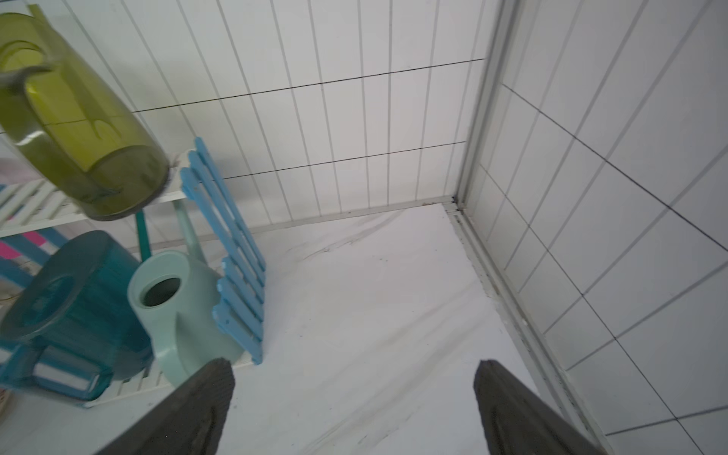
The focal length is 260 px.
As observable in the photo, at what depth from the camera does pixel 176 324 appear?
12.75 inches

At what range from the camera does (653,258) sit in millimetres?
284

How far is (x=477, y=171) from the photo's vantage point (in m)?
0.616

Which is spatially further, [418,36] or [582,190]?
[418,36]

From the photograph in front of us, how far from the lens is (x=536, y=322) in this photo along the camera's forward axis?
48.9 cm

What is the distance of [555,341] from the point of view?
44.9 cm

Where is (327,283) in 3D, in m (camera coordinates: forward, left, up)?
(0.536, 0.060, -0.110)

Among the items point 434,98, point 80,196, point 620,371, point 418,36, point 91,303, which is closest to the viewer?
point 80,196

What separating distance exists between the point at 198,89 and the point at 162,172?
9.39 inches

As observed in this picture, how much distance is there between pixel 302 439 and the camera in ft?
1.215

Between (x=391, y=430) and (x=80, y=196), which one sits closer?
(x=80, y=196)

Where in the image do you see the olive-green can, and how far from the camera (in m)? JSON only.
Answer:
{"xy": [86, 130], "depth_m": 0.255}

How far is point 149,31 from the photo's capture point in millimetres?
405

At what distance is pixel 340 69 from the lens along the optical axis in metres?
0.462

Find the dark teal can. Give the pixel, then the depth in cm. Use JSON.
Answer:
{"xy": [78, 298], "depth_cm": 34.9}

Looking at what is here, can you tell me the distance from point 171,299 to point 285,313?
21.3cm

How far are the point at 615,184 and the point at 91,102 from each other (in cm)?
59.4

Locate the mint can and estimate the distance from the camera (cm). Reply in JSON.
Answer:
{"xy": [185, 314], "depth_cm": 33.7}

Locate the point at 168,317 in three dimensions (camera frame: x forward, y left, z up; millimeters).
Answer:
(324, 239, -107)

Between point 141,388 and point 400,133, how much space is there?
65.8cm
